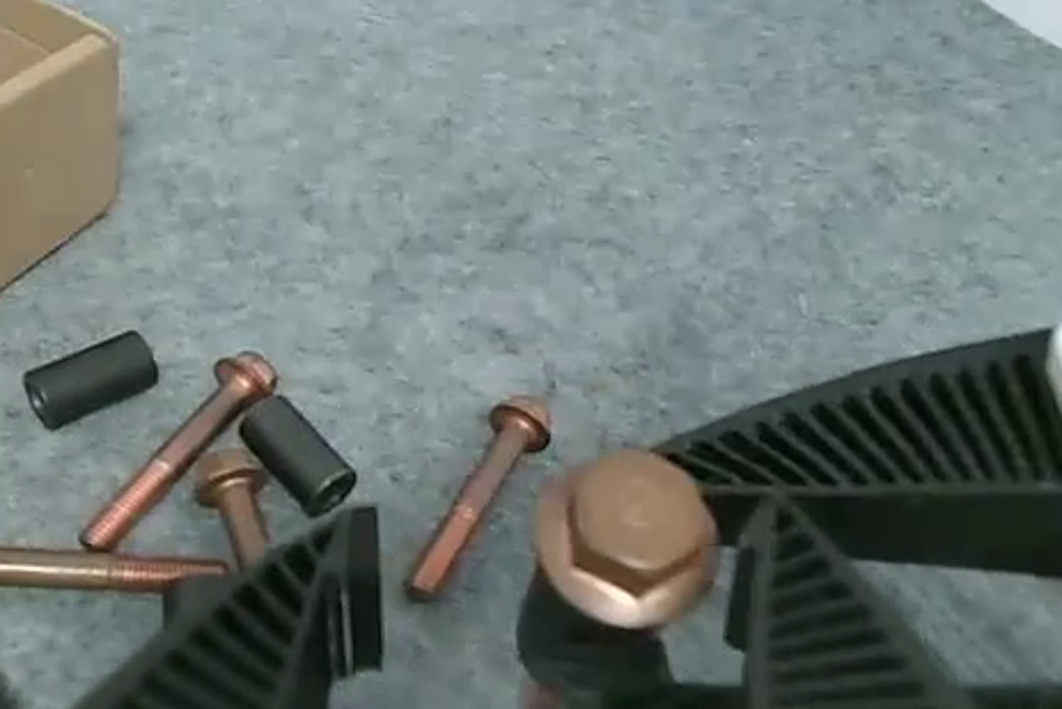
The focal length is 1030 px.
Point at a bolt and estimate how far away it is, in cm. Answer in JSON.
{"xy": [246, 377], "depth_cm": 30.9}
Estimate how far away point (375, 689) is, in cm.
27.2
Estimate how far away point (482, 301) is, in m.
0.37
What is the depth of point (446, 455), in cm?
32.5
